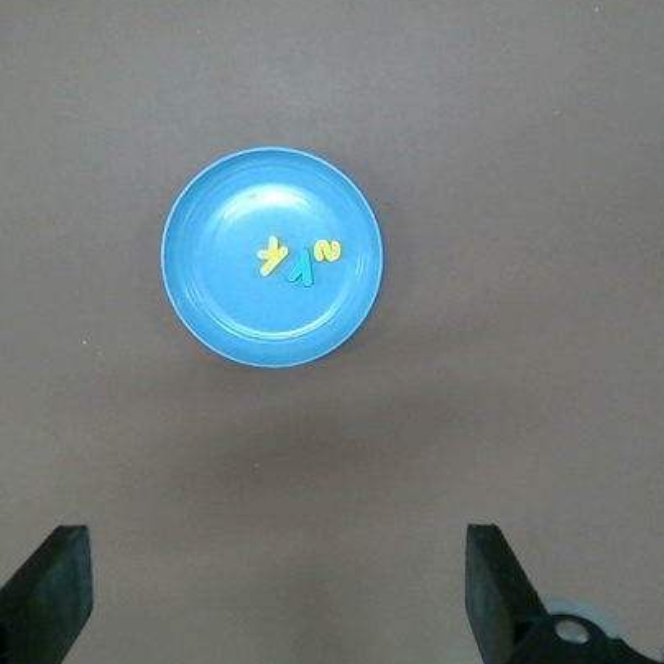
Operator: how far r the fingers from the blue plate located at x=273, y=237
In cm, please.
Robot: I estimate 43.8 centimetres.
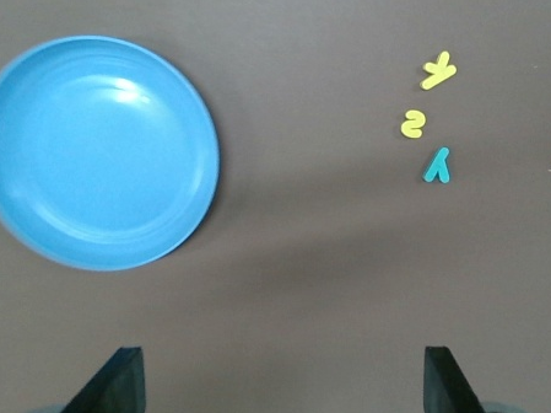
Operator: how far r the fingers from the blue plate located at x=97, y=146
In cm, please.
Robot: I estimate 31.8 centimetres.
